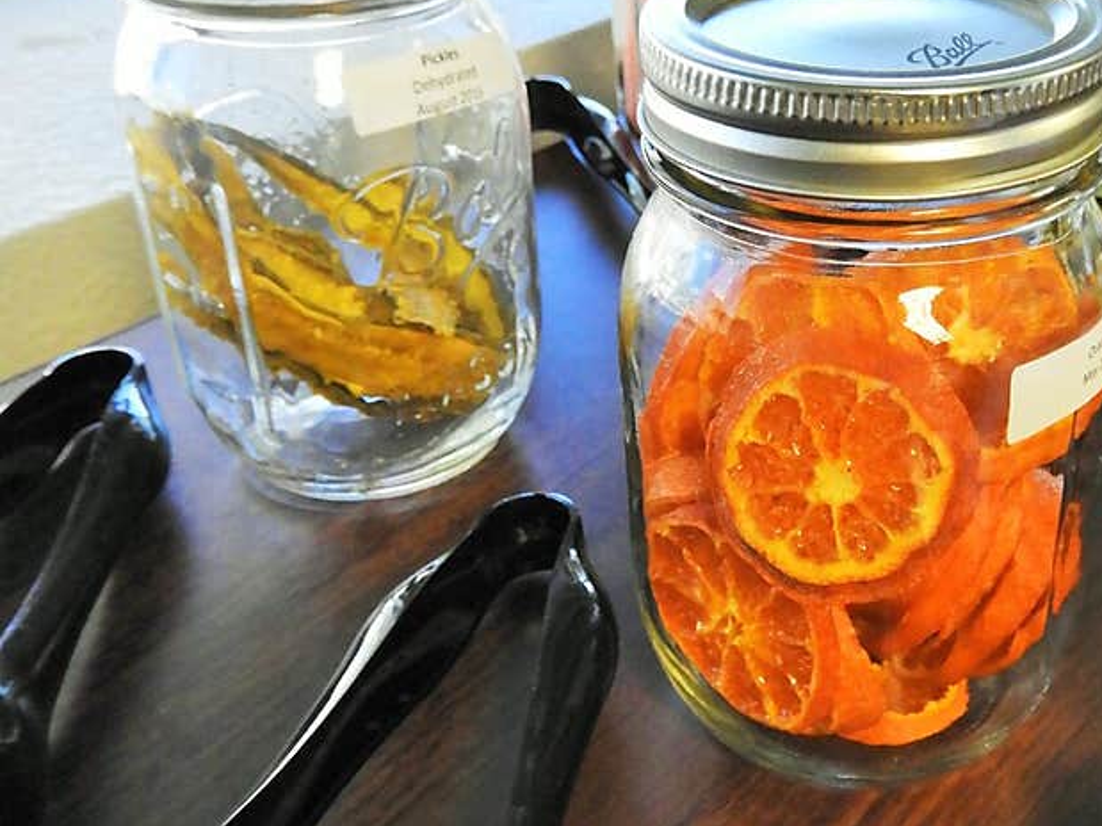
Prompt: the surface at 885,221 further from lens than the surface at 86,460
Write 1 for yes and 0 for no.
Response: 0

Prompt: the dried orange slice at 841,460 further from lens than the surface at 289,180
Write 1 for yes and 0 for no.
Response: 0

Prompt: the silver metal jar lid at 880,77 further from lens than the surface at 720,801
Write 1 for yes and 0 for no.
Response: 0

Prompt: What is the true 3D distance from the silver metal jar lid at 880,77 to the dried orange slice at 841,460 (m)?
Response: 0.059

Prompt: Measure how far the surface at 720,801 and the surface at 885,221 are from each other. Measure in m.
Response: 0.110

